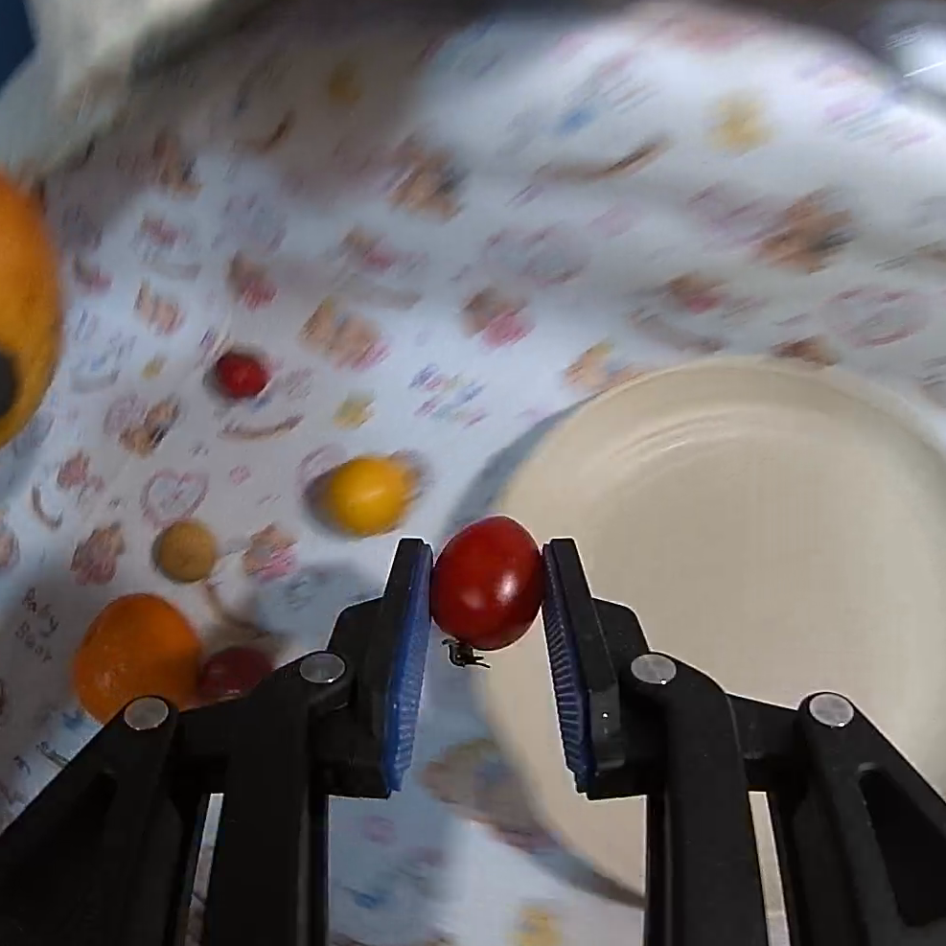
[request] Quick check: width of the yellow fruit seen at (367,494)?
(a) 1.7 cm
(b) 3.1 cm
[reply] b
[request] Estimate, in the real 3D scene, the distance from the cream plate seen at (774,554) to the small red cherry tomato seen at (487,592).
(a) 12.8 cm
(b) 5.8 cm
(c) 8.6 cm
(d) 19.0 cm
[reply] a
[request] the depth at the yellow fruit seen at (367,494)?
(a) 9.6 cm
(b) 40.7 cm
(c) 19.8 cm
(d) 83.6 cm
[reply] c
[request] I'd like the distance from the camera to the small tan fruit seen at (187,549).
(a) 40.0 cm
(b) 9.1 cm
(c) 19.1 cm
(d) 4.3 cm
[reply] c
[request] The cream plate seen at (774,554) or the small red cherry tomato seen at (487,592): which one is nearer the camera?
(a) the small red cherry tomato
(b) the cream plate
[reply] a
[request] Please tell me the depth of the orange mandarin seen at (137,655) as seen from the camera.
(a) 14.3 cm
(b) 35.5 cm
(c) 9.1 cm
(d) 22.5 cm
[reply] a
